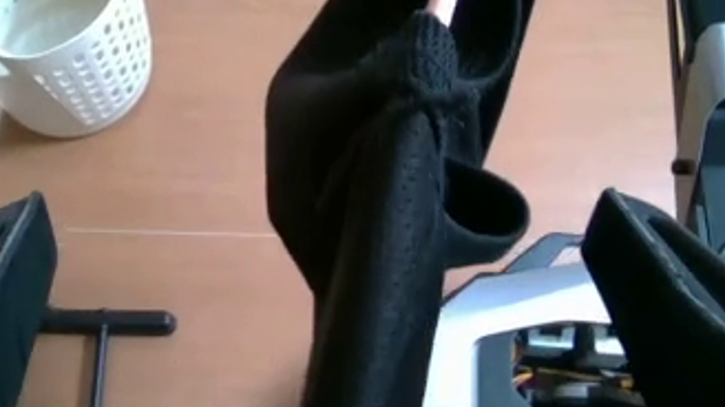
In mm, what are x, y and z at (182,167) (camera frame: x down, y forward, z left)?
(-70, 1342, 342)

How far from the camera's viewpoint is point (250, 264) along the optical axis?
50.09 inches

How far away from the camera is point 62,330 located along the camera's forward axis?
119.2 cm

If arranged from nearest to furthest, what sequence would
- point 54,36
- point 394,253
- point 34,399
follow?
point 394,253 → point 34,399 → point 54,36

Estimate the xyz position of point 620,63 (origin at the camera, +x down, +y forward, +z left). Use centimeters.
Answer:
(-27.0, 148.5, -49.1)

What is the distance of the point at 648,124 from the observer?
142.8 centimetres

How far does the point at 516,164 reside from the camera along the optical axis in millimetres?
1394

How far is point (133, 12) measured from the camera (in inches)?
47.86

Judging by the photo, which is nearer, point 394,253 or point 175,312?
point 394,253

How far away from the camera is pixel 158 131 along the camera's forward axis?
1.371 meters

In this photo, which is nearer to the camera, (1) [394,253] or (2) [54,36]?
(1) [394,253]

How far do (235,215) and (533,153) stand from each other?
56.9 centimetres

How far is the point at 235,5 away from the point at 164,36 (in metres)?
0.160

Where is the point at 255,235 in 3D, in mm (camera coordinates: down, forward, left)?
(58, 1294, 196)

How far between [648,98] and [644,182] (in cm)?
18.1

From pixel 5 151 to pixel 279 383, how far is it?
705 mm

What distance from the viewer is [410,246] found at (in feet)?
0.411

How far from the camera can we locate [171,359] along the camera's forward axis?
1197mm

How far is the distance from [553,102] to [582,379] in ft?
1.941

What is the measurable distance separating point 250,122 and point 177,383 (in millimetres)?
513

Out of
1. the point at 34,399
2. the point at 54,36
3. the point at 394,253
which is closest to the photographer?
the point at 394,253

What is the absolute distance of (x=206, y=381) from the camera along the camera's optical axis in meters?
1.186
